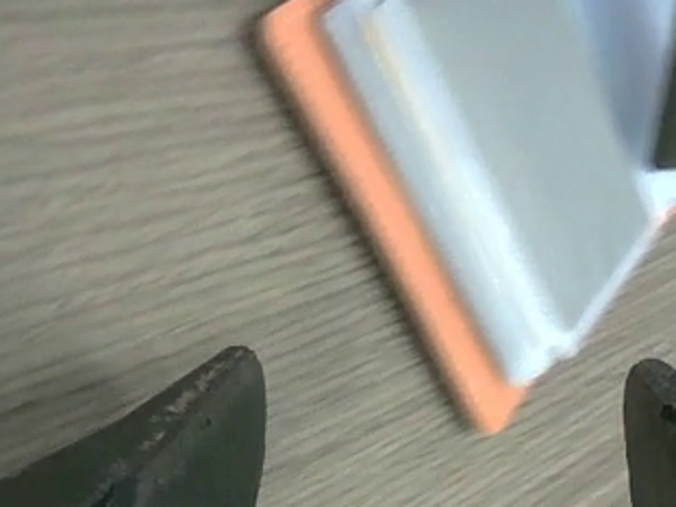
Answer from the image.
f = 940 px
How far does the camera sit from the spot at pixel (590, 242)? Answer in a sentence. In camera coordinates, the spot at pixel (590, 242) has a depth of 22.3 centimeters.
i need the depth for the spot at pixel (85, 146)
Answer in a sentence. The distance between the camera and the spot at pixel (85, 146) comes out to 16.5 centimeters.
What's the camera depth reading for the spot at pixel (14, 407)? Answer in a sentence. The camera sees the spot at pixel (14, 407) at a depth of 15.4 centimeters.
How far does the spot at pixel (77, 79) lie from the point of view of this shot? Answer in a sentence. The distance from the camera to the spot at pixel (77, 79) is 16.5 centimeters.
